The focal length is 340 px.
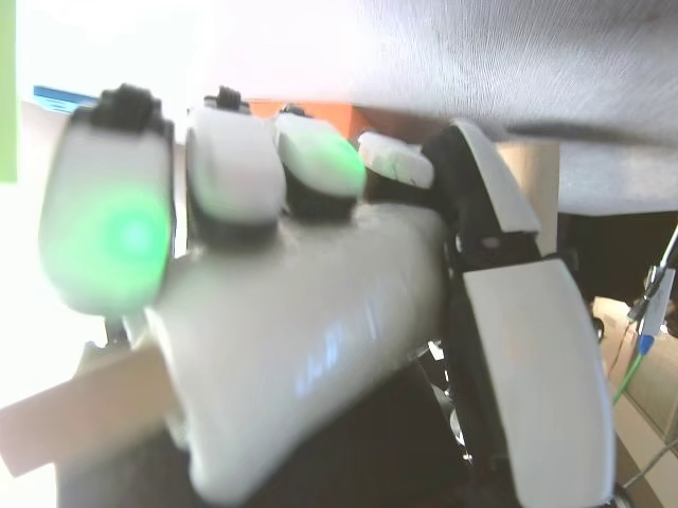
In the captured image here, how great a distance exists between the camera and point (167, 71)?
0.153 meters

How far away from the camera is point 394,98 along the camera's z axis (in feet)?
0.516

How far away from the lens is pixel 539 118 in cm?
15.2

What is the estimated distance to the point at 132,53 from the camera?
0.448 ft

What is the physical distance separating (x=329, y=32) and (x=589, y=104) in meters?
0.106

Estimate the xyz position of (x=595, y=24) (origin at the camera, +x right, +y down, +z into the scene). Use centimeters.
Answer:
(6.6, -6.4, 8.1)

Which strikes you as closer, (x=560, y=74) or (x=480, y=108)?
(x=560, y=74)

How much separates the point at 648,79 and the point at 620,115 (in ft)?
0.119

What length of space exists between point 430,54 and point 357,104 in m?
0.063

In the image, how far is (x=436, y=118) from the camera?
0.175 meters

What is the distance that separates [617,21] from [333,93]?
0.112m

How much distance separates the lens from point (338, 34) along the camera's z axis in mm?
107

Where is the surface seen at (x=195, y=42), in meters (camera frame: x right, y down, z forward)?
(-0.055, -0.087, 0.123)

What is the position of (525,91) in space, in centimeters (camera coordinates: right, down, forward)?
(7.2, -7.1, 12.8)

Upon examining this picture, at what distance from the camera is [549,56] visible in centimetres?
10.0

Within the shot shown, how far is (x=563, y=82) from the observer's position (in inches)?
4.50

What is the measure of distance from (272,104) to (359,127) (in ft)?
0.162

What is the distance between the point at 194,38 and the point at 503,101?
126 mm

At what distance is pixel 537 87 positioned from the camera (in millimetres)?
122
